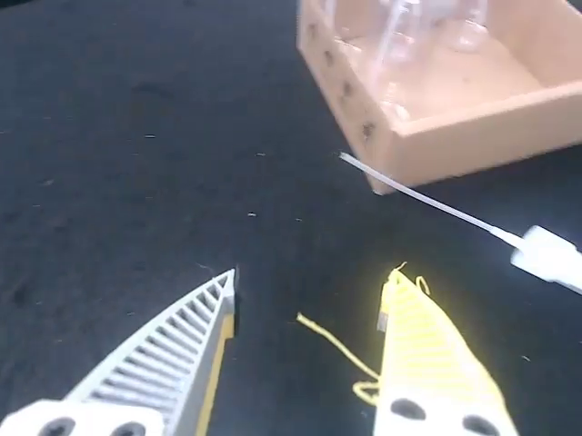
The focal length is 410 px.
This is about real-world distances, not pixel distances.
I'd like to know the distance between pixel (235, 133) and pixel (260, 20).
13.1 centimetres
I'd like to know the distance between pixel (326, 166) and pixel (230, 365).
13.3 centimetres
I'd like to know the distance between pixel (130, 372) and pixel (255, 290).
13.6 centimetres
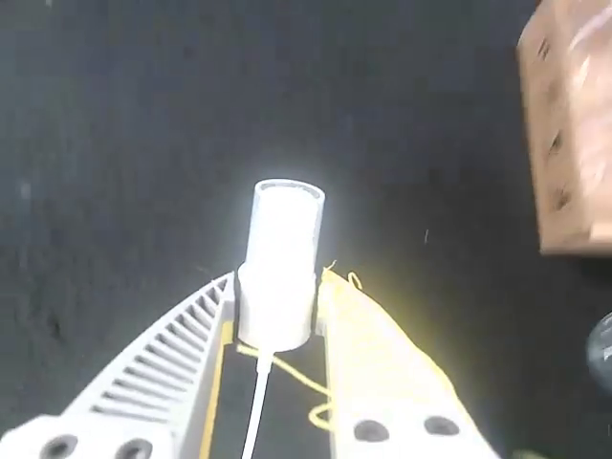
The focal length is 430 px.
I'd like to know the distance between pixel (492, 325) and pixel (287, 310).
20.5 centimetres
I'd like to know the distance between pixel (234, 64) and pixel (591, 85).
23.7 centimetres
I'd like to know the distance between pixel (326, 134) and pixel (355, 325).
22.5 centimetres
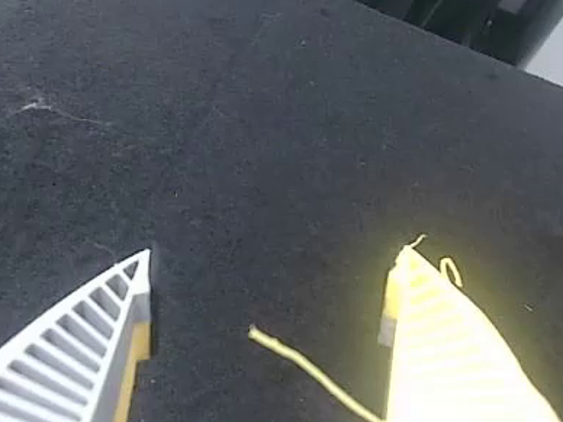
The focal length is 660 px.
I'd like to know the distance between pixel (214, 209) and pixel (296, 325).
5.9 centimetres
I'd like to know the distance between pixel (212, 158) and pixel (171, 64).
6.5 centimetres
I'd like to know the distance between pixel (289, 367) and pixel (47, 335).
14.1 centimetres
